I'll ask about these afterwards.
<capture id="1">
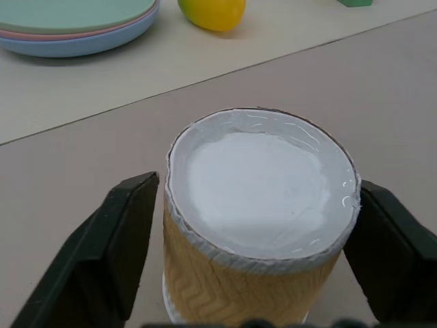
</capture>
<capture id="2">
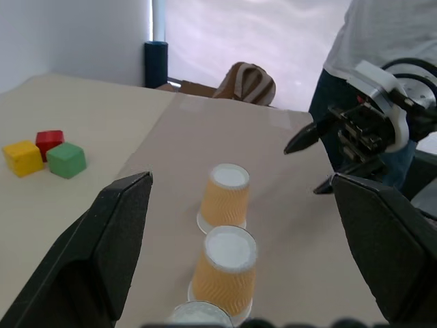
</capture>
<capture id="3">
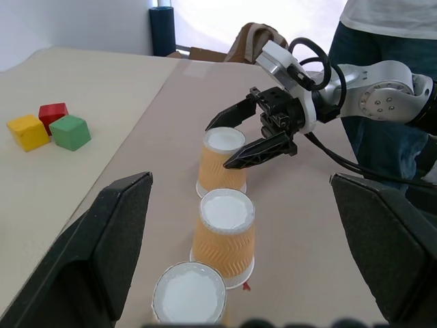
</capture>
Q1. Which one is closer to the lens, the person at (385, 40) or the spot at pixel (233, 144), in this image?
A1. spot at pixel (233, 144)

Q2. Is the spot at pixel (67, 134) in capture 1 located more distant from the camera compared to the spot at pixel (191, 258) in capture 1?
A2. Yes.

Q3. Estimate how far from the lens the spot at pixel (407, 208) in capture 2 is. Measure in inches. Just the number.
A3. 3

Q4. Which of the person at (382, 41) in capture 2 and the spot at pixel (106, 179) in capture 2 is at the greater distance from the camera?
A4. person at (382, 41) in capture 2

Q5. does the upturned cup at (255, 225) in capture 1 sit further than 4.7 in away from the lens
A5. No.

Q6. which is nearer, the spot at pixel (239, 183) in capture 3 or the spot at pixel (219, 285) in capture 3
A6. spot at pixel (219, 285) in capture 3

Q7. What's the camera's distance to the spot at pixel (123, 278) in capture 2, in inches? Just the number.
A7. 3

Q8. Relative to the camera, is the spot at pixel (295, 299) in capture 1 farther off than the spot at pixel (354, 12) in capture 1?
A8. No.

